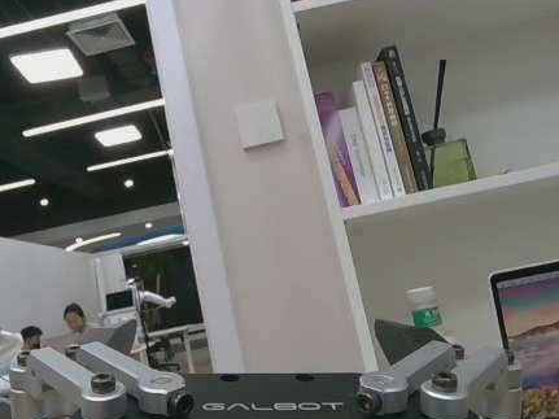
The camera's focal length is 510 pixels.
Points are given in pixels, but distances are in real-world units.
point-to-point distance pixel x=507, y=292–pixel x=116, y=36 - 4527 mm
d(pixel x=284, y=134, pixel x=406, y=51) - 301 mm
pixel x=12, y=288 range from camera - 5018 mm
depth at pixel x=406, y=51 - 1069 mm
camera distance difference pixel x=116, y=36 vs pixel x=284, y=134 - 3427 mm
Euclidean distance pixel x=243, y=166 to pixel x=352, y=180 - 275 mm
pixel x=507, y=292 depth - 646 mm
